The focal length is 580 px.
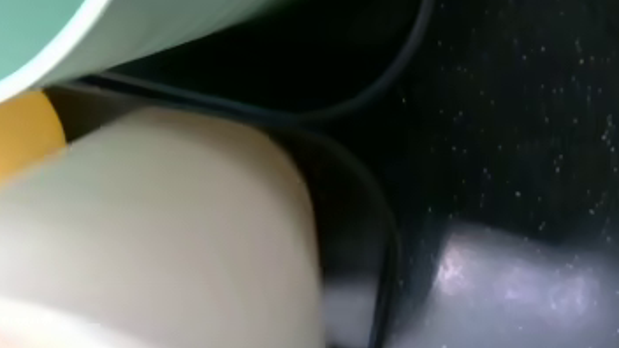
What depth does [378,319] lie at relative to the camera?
147 mm

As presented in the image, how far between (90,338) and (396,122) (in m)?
0.09

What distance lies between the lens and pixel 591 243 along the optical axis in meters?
0.12

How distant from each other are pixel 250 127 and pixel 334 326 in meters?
0.06

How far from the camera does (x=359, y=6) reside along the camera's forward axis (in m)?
0.13

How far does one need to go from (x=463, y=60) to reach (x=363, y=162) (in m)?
0.03

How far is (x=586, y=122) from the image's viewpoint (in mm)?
119

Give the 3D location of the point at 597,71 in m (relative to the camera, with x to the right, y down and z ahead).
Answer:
(0.058, -0.021, 0.115)

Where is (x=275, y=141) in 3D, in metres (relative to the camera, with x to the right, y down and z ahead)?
(-0.008, -0.008, 0.143)

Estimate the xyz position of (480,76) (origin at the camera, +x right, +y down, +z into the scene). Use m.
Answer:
(0.037, -0.021, 0.123)

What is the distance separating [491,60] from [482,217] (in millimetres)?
35

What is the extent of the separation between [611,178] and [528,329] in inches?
1.61

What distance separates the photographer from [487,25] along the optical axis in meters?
0.12

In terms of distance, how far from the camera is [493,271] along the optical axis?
134 millimetres

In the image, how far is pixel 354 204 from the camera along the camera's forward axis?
0.14 m

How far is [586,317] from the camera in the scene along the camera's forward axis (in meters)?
0.13

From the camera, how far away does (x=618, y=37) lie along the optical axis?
113mm

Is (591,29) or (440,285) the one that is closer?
(591,29)

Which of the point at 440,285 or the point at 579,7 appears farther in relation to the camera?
the point at 440,285
